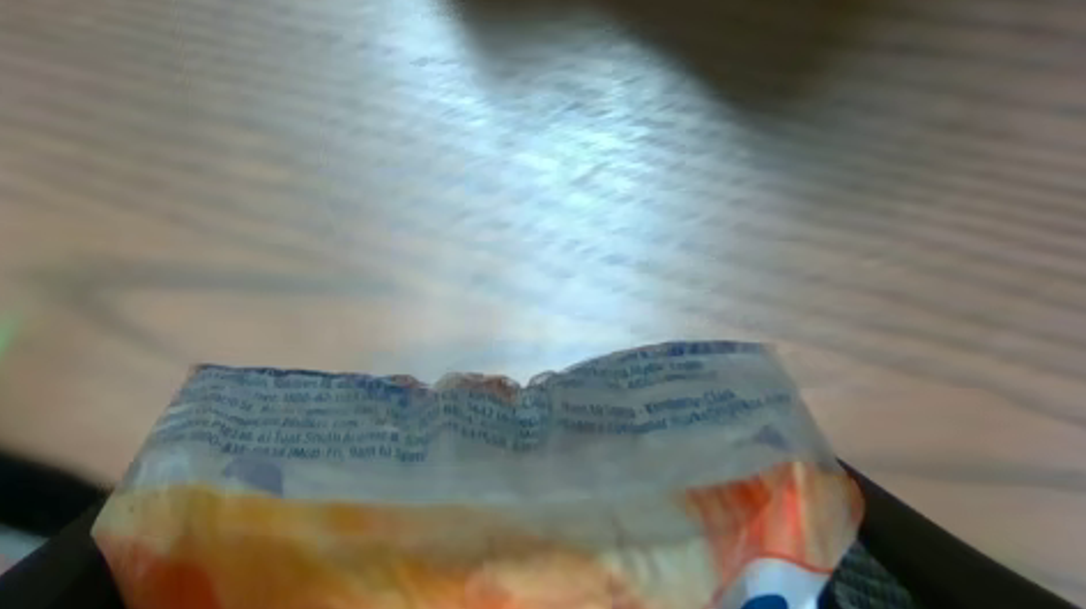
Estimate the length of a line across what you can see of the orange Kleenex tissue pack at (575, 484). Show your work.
Physical span ≈ 6.8 cm
Opposite edges: (120, 484), (852, 484)
Apparent span = 852 − 120 = 732 px
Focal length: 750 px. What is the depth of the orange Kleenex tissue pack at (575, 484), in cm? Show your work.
Depth = focal length × physical span ÷ apparent span = 750 × 6.8 ÷ 732 = 7.0 cm
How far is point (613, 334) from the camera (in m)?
0.170
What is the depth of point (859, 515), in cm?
6.6
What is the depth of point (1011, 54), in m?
0.100
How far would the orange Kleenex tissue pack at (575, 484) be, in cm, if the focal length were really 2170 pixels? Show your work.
Depth = focal length × physical span ÷ apparent span = 2170 × 6.8 ÷ 732 = 20.2 cm
